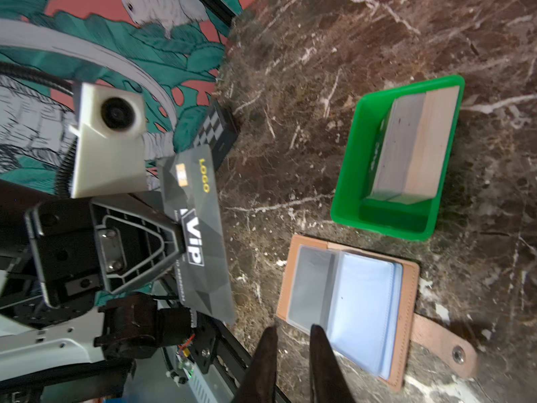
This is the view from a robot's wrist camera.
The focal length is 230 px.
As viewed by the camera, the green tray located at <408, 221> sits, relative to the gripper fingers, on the right.
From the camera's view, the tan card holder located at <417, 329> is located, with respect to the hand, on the right.
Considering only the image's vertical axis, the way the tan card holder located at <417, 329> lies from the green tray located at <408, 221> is down.
